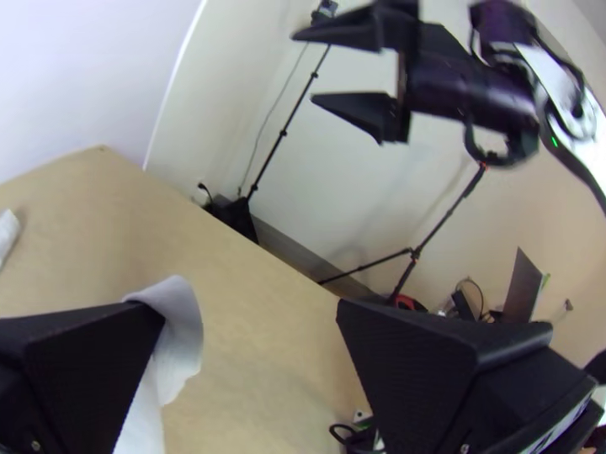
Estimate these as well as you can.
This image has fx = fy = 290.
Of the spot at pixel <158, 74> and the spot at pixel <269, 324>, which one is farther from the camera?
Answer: The spot at pixel <158, 74>
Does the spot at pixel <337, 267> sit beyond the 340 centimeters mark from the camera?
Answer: Nope
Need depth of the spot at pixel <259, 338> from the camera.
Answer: 37.0 centimeters
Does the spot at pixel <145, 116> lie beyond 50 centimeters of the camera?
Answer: Yep
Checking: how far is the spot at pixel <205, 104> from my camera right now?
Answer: 98.0 centimeters
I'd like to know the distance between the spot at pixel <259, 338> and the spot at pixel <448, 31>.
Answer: 42.0 centimeters
